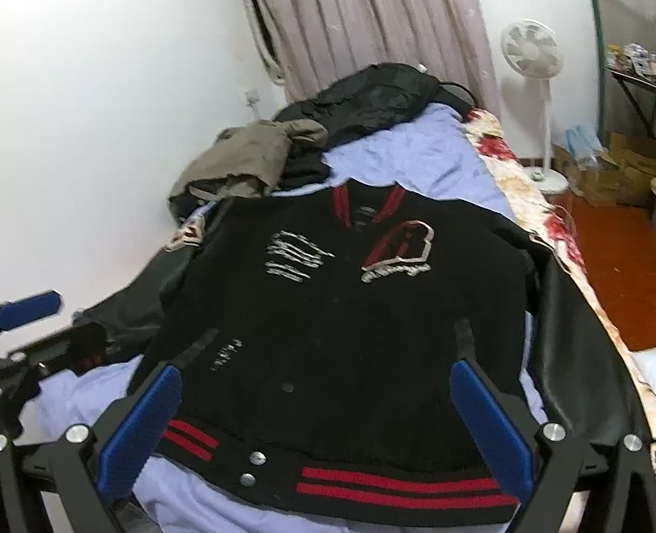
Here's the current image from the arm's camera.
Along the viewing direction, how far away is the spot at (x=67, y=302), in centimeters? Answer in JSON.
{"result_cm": 67.6}
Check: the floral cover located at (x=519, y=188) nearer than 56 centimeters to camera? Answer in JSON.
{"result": false}
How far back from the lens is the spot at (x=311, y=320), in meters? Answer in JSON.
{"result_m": 0.502}
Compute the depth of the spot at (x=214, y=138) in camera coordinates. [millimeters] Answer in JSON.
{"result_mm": 1289}
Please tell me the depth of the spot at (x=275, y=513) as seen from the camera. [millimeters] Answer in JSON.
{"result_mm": 251}
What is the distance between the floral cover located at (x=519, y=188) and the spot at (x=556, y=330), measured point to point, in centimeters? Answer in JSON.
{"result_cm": 63.2}
